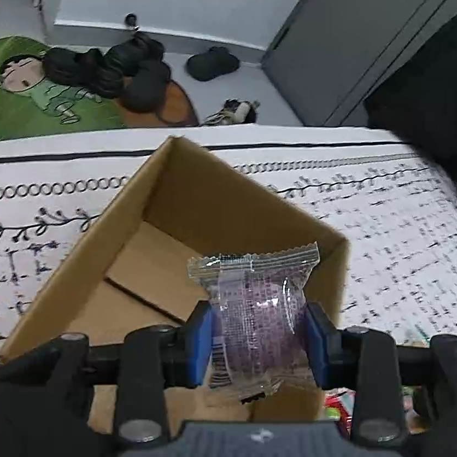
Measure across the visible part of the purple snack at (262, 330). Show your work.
Physical span: about 5.4 cm
Edge pixels: (252, 253), (270, 393)
Span in the image = sqrt((270 - 252)^2 + (393 - 253)^2) = 141 px
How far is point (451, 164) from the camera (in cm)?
67.7
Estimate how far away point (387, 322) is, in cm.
40.3
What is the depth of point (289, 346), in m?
0.137
